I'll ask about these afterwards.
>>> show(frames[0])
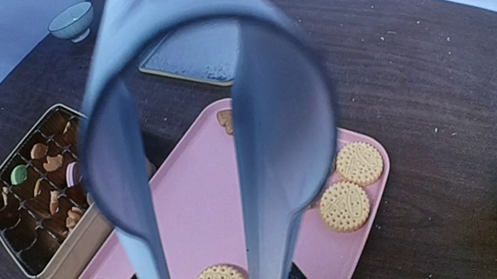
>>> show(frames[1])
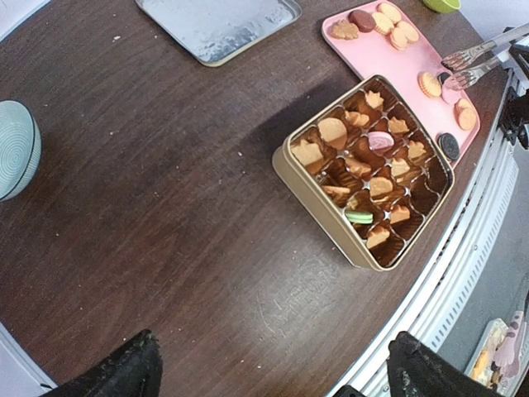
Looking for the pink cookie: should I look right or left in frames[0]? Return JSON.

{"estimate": "left"}

